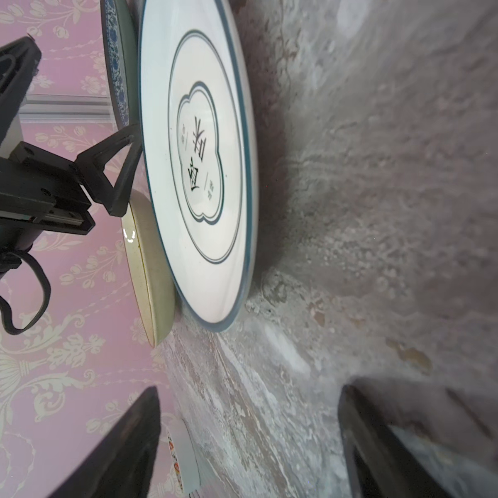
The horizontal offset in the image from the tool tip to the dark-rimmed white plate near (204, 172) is 2.5 centimeters left.
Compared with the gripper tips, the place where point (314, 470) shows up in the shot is lower.
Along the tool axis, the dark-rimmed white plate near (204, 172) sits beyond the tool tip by 9.9 centimeters.
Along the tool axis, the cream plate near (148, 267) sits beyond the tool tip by 15.6 centimeters.
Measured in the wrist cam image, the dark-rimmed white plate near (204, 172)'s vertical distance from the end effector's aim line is 5.1 centimeters up.
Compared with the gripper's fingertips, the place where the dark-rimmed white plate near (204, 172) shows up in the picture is higher.
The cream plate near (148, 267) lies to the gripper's left.
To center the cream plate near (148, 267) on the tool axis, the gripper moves 9.1 centimeters left and 4.4 centimeters down.
